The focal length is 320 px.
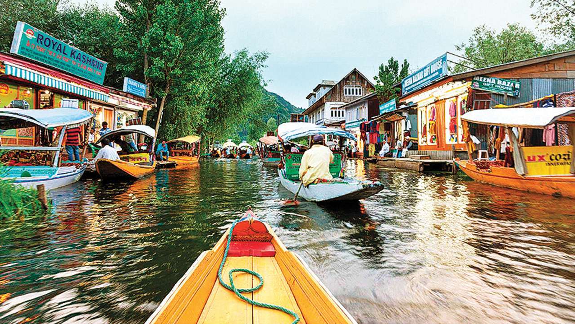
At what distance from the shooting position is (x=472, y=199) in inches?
341

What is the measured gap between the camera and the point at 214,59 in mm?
25438

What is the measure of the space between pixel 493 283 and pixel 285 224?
11.7ft

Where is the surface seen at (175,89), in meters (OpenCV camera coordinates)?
(-7.51, -4.87, 21.56)

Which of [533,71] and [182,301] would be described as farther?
[533,71]

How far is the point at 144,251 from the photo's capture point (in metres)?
4.66

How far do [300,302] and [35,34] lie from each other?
51.5 feet

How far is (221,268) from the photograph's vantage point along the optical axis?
9.31 feet

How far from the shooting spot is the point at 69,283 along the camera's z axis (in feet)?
11.9

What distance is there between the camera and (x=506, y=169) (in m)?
9.96

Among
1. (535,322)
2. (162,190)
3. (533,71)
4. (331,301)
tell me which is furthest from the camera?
(533,71)

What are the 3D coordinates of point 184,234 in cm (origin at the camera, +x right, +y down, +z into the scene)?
(-179, 126, 555)

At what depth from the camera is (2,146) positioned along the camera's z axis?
953cm

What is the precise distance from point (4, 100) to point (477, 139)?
19906 mm

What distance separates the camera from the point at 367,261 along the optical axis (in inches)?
171

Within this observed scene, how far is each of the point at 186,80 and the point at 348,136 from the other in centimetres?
1466

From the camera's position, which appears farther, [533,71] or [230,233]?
[533,71]

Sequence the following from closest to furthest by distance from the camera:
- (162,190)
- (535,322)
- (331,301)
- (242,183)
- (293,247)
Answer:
(331,301)
(535,322)
(293,247)
(162,190)
(242,183)

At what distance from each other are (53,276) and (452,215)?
23.2ft

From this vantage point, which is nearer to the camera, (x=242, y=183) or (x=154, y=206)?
(x=154, y=206)

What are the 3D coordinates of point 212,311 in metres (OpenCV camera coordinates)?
(-0.54, 1.07, 2.29)

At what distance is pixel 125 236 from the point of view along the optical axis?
5383 millimetres

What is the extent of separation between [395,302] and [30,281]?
404cm
